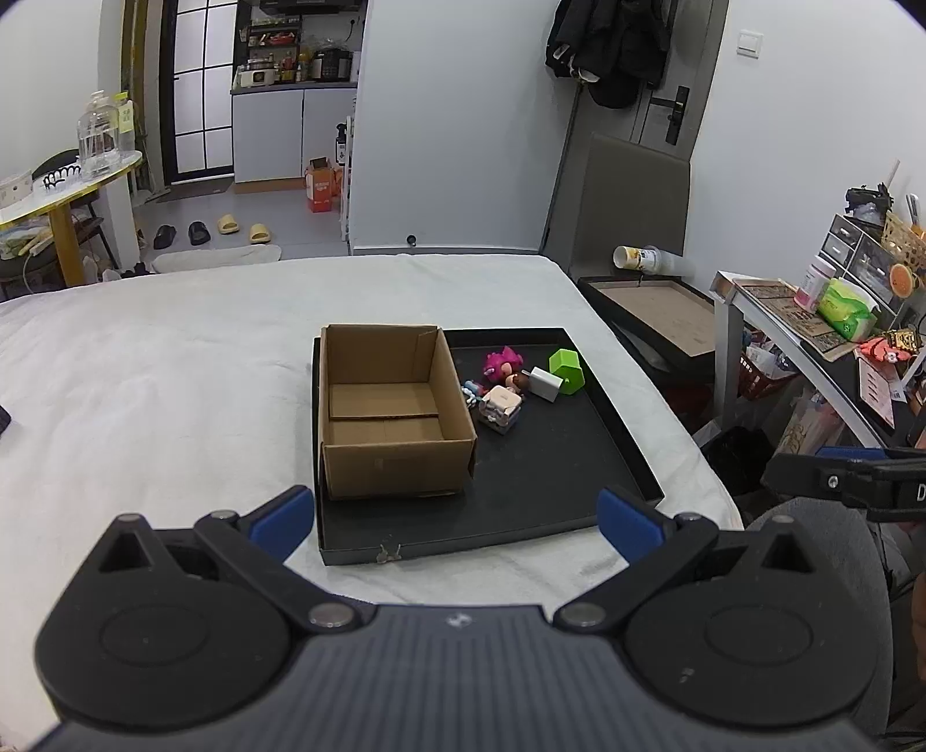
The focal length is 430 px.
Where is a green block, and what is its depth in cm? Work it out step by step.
Pixel: (564, 361)
Endpoints: (559, 349), (572, 393)
Size in pixels = sqrt((572 - 559)**2 + (393 - 349)**2) = 46 px
True size ~ 6.8 cm
Distance = focal length * true size / size in pixels = 430 * 6.8 / 46 = 63.6 cm
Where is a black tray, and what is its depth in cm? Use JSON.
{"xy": [538, 479], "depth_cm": 51.2}
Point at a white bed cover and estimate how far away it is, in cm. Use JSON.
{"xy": [159, 398], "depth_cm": 52.7}
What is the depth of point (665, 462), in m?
0.551
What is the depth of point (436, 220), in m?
1.865
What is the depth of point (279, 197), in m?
2.425
